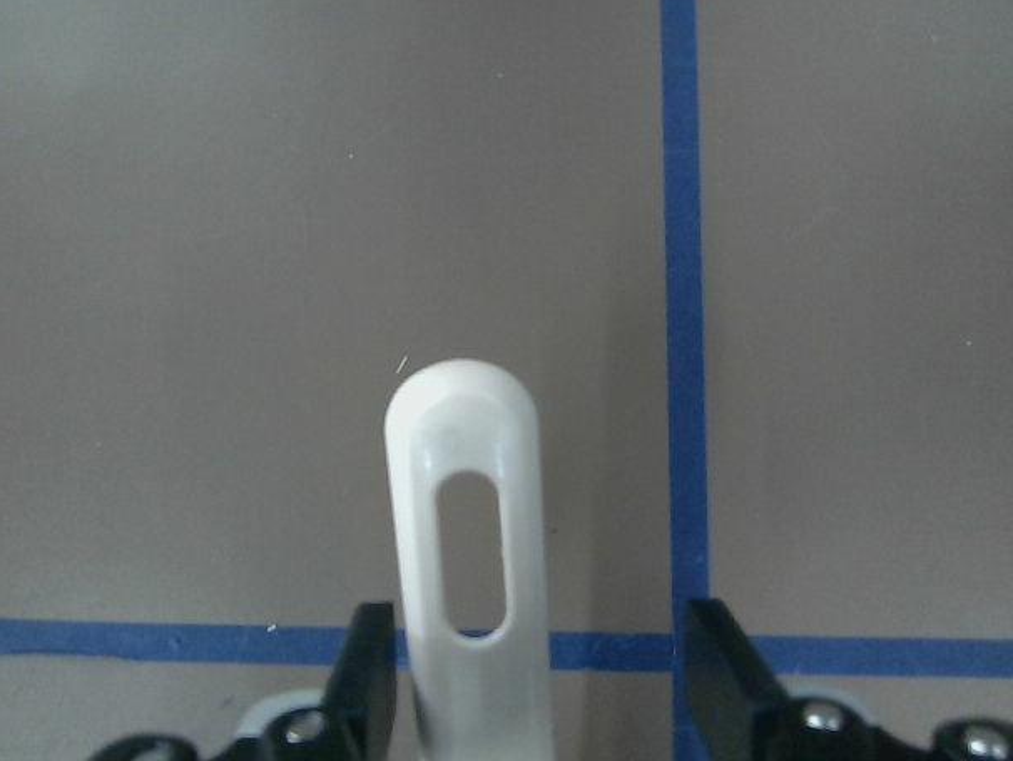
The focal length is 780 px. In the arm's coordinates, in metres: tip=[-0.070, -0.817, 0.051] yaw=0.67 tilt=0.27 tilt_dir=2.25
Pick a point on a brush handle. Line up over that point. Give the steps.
Brush handle: pixel (465, 546)
Going straight down, the gripper lands at: (532, 619)
Error right in the picture ≈ -0.016 m
Error up in the picture ≈ 0.017 m
Picture right, in the arm's axes = (cos(yaw), sin(yaw)) = (cos(0.67), sin(0.67)) = (0.784, 0.621)
Picture up, in the arm's axes = (-sin(yaw), cos(yaw)) = (-0.621, 0.784)
Move = error right × picture right + error up × picture up = -0.016 × (0.784, 0.621) + 0.017 × (-0.621, 0.784) = (-0.023, 0.003) m
Goal = tip + move = (-0.070, -0.817) + (-0.023, 0.003) = (-0.093, -0.814) m
Distance to move = √((-0.023)² + 0.003²) = 0.023 m
Lined up to begin with (within 0.02 m)? 0.023 ≥ 0.02, so no
